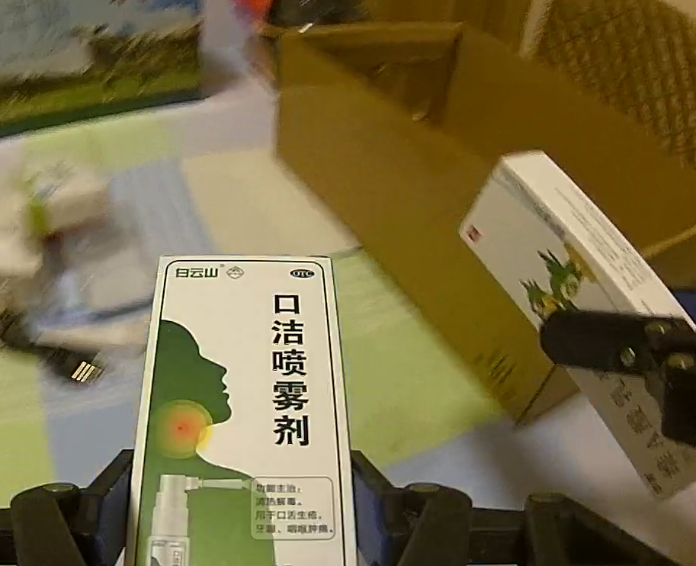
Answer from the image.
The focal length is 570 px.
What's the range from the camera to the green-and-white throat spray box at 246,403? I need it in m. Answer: 0.140 metres
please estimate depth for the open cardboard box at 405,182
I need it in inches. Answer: 14.6 inches
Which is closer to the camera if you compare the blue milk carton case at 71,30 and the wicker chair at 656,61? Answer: The blue milk carton case
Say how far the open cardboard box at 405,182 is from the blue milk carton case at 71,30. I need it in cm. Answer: 36.4 centimetres
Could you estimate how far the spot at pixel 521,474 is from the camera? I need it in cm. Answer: 31.8 centimetres
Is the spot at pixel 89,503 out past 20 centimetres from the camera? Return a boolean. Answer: False
